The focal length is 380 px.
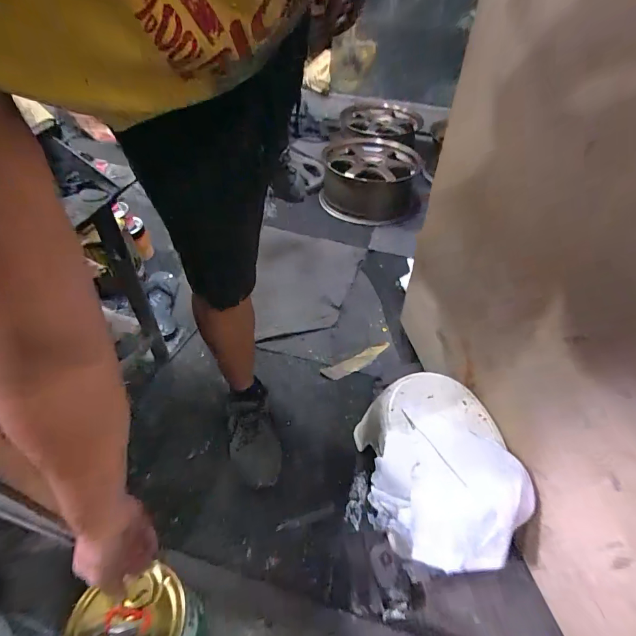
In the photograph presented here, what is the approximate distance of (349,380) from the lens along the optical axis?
113.5cm

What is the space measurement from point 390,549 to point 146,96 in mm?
904

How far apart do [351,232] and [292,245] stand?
1.171 feet

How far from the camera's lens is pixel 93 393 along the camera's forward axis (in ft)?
1.199

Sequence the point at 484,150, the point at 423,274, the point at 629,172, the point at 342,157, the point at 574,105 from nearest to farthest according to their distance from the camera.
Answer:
the point at 629,172 → the point at 574,105 → the point at 484,150 → the point at 423,274 → the point at 342,157

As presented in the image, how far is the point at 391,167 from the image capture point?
5.852ft

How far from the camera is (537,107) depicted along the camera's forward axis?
593mm

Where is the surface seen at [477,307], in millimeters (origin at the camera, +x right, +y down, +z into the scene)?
(353, -24, 844)

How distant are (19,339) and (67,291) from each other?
46 mm

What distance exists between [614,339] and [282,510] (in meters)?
0.745

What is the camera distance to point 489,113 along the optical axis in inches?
27.03

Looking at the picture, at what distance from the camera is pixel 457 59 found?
2154mm

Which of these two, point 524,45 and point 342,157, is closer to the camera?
point 524,45

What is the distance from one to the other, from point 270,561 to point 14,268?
31.51 inches

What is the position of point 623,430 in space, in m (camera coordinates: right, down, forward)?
(0.425, 0.156, 0.532)

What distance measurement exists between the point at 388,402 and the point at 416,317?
0.351 meters

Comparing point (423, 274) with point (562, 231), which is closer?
point (562, 231)

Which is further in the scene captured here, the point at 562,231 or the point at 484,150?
the point at 484,150

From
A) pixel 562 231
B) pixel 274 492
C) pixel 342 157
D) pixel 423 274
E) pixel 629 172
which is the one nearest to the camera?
pixel 629 172

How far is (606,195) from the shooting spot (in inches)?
20.63

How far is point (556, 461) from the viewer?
0.636 metres

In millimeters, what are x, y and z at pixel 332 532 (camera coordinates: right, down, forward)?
(33, 481, 856)

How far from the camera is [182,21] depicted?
0.238 metres
